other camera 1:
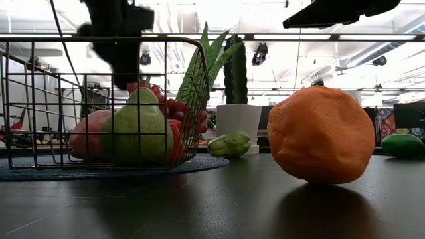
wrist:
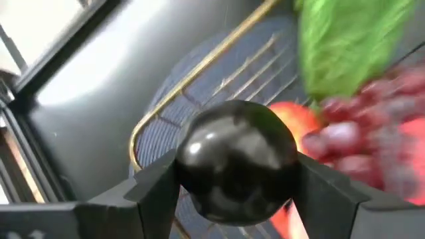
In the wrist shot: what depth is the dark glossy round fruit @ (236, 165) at Around 7.9 cm
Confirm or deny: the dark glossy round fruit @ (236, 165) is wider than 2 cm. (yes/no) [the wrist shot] Yes
